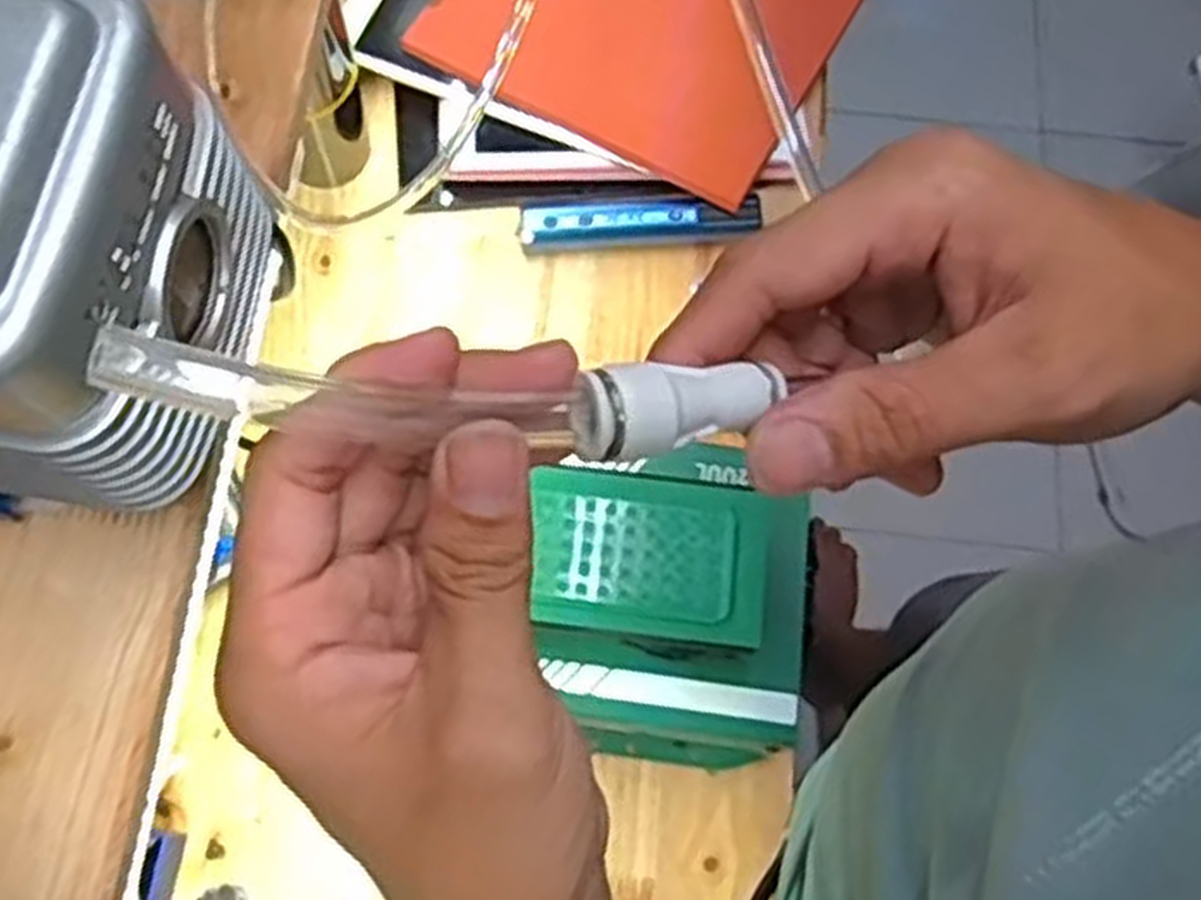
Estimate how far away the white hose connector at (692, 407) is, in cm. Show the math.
Endpoints: (569, 422), (787, 385)
Physical span ≈ 4.6 cm
Apparent span = √((787 − 569)² + (422 − 385)²) = 221 px
Focal length ≈ 1160 px
Depth = focal length × physical span / apparent span = 1160 × 4.6 / 221 = 24.1 cm
